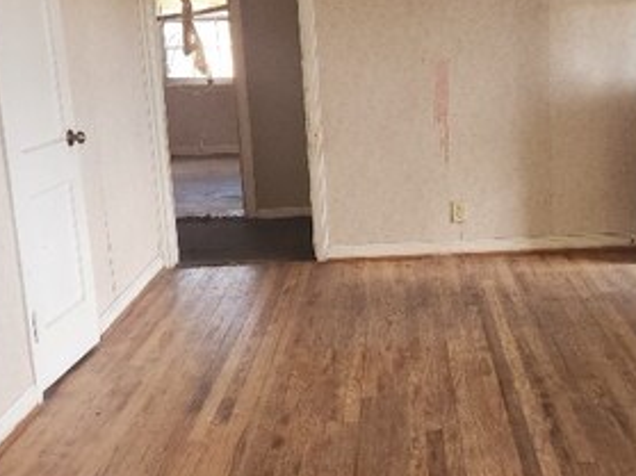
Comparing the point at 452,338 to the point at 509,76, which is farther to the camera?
the point at 509,76

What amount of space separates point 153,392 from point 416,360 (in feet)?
3.38

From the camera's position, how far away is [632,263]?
4.87 meters

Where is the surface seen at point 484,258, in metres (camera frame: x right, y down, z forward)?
(0.96, 0.12, 5.21)

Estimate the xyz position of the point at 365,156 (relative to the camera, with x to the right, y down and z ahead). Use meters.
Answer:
(0.28, -0.47, 5.27)

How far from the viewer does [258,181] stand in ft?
22.1

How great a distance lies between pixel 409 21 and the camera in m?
5.08

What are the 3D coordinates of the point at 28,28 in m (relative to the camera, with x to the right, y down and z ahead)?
(-1.09, -0.80, 3.68)

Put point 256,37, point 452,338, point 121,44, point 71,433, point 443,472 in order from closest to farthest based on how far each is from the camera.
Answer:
point 443,472 → point 71,433 → point 452,338 → point 121,44 → point 256,37

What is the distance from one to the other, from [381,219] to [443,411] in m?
2.25

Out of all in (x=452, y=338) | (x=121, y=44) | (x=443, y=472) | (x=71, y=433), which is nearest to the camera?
(x=443, y=472)

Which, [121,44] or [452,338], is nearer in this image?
[452,338]

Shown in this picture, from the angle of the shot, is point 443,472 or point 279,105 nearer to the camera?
point 443,472

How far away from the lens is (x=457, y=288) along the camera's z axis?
4.70m

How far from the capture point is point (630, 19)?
495 cm

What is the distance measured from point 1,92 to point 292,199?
3.47 meters

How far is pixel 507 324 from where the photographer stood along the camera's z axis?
408 cm

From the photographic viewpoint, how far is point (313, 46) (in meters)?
5.14

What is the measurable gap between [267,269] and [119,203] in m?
0.97

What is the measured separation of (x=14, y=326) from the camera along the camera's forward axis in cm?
348

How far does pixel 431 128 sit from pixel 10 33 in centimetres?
243

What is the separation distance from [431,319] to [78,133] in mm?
1751

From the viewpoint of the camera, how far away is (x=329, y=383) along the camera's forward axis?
357cm
